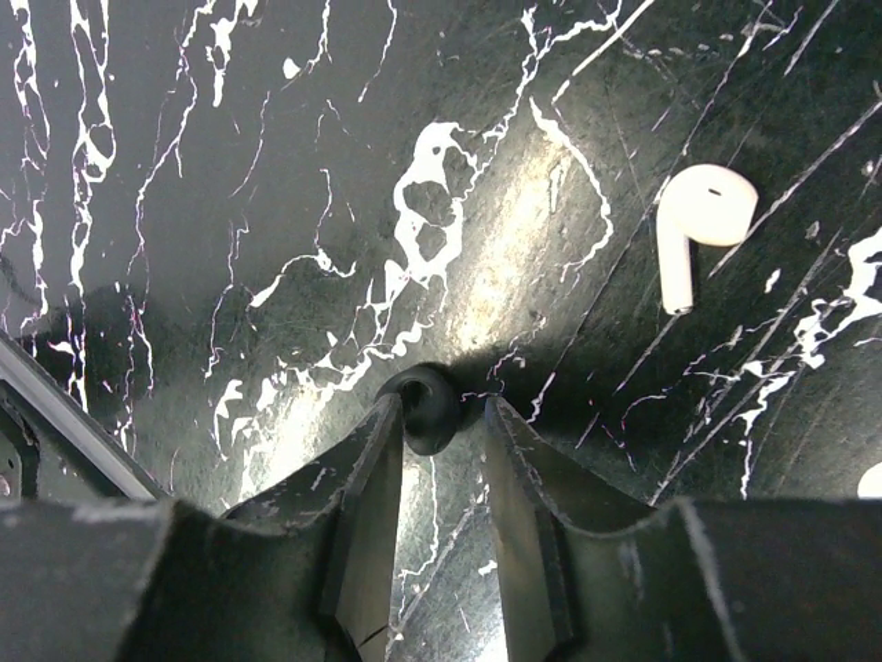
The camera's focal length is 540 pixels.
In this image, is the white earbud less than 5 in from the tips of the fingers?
yes

